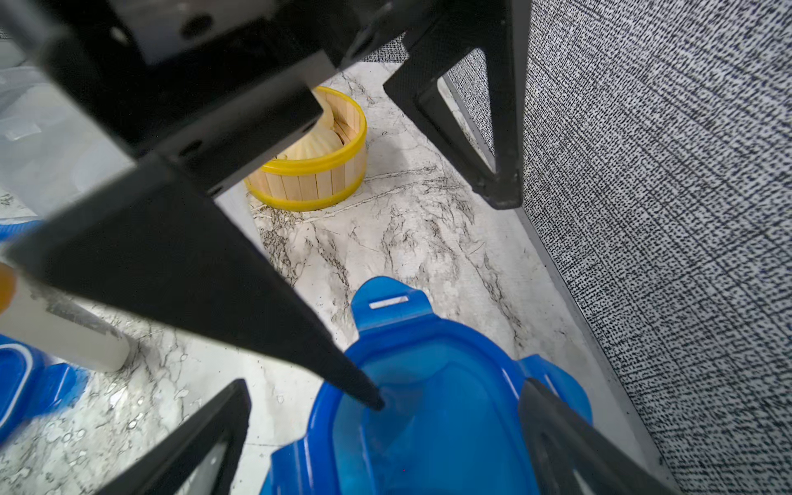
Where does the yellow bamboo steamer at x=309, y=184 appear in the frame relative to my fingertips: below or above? Above
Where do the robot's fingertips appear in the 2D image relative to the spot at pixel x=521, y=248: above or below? Below
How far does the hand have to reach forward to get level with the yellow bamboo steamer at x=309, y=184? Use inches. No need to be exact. Approx. 9 in
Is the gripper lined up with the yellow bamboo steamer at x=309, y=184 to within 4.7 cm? No
